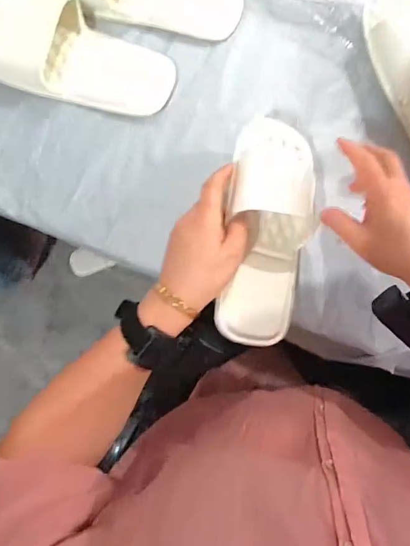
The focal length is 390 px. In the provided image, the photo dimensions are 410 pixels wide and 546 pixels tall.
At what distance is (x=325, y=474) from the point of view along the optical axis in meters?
0.322

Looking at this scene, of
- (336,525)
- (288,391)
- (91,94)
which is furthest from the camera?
(91,94)

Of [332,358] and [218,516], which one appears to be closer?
[218,516]

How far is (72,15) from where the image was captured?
478mm

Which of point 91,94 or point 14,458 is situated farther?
point 91,94

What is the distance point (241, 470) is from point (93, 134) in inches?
15.81

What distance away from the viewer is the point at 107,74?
0.489 metres

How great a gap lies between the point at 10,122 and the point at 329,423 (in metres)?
0.504

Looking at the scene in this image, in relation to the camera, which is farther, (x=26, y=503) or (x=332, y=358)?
(x=332, y=358)

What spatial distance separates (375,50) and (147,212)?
1.083 ft

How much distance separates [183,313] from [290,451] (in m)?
0.163

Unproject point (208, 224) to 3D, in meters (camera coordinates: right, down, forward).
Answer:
(0.007, -0.048, 0.368)

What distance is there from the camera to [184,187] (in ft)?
1.522

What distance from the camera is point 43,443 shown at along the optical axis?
1.216 feet

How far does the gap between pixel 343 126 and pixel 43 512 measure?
475mm

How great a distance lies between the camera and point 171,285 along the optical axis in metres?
0.370

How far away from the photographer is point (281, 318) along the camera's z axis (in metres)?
0.409

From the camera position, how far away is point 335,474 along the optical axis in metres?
0.321

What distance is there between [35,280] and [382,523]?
1.071 metres

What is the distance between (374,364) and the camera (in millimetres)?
437

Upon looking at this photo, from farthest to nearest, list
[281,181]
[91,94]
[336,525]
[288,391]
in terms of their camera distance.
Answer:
[91,94] → [288,391] → [281,181] → [336,525]

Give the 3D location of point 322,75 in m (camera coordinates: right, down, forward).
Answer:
(0.150, -0.249, 0.454)

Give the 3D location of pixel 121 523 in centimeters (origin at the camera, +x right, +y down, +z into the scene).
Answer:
(-5.4, 17.1, 30.6)
